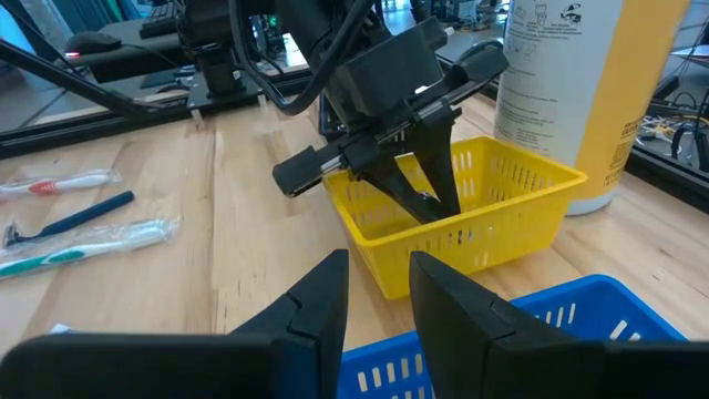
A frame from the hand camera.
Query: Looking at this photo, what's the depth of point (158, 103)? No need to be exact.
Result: 59 centimetres
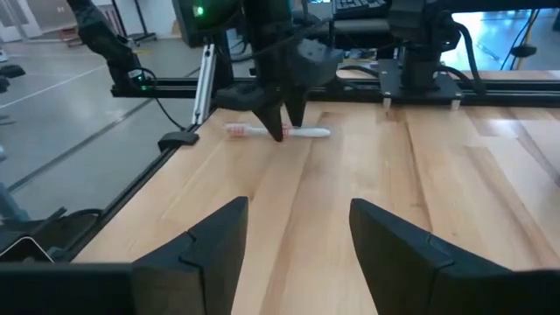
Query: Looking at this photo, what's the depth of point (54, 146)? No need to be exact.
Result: 218 centimetres
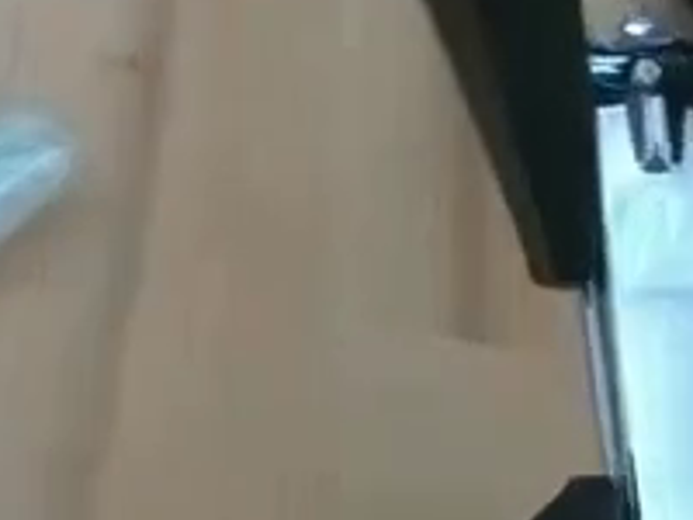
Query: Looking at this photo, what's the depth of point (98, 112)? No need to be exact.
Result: 29 centimetres
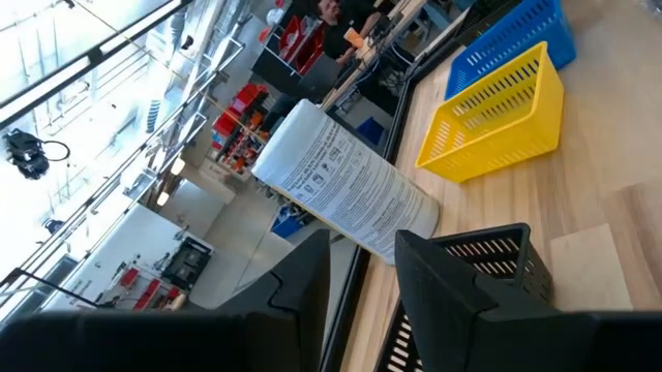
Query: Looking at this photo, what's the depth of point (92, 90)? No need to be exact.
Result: 367 centimetres
